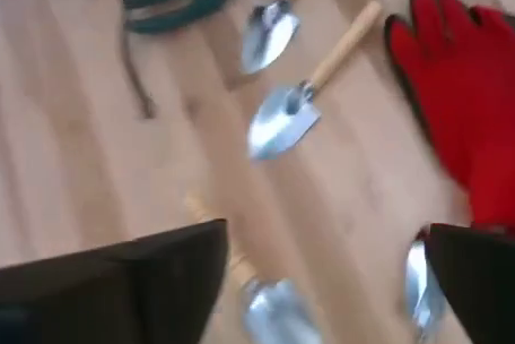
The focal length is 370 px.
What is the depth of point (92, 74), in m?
0.37
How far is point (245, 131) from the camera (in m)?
0.34
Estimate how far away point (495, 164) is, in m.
0.27
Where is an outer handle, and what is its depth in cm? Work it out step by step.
Position in the image: (366, 19)
Opposite edges: (312, 87), (379, 3)
Apparent size = √((379 − 312)² + (87 − 3)²) = 107 px
Real size ≈ 10.2 cm
Distance = focal length × real size ÷ apparent size = 370 × 10.2 ÷ 107 = 35.3 cm
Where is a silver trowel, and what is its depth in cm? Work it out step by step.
Position in the image: (280, 327)
Opposite edges: (243, 319), (297, 292)
Apparent size = √((297 − 243)² + (319 − 292)²) = 60 px
Real size ≈ 4.8 cm
Distance = focal length × real size ÷ apparent size = 370 × 4.8 ÷ 60 = 29.6 cm
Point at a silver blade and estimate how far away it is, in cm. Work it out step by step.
Position in the image: (288, 114)
Opposite edges: (249, 152), (308, 93)
Apparent size = √((308 − 249)² + (152 − 93)²) = 83 px
Real size ≈ 7.5 cm
Distance = focal length × real size ÷ apparent size = 370 × 7.5 ÷ 83 = 33.4 cm
